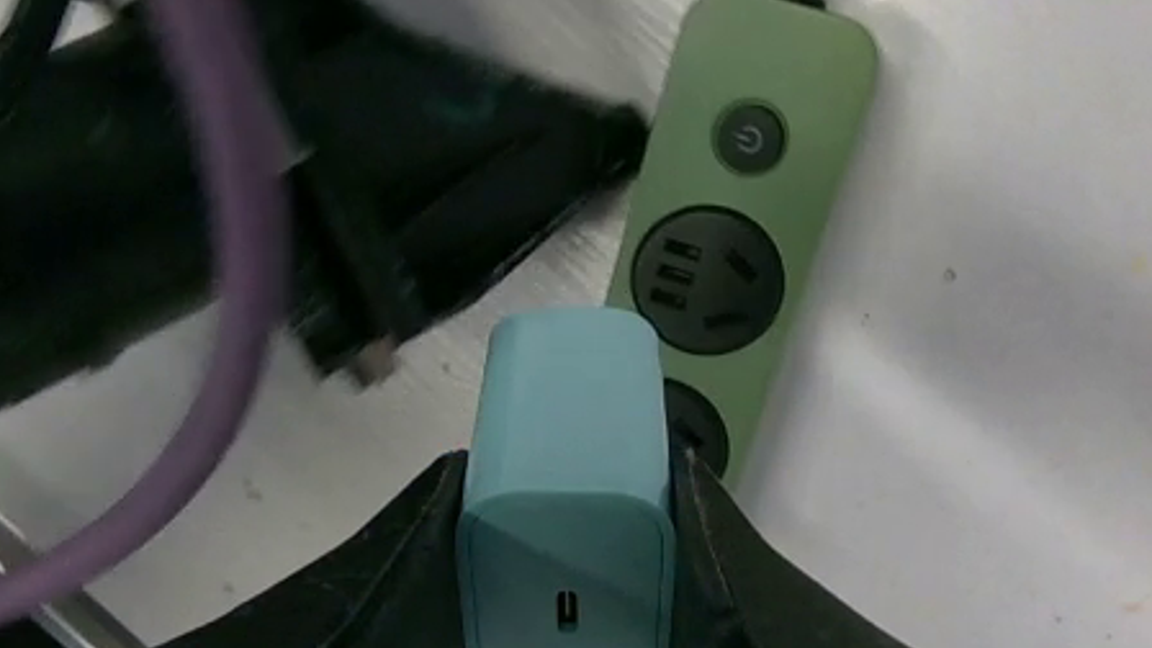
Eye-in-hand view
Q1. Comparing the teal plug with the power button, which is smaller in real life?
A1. the power button

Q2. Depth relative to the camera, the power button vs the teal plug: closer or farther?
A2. farther

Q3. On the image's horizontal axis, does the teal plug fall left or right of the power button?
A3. left

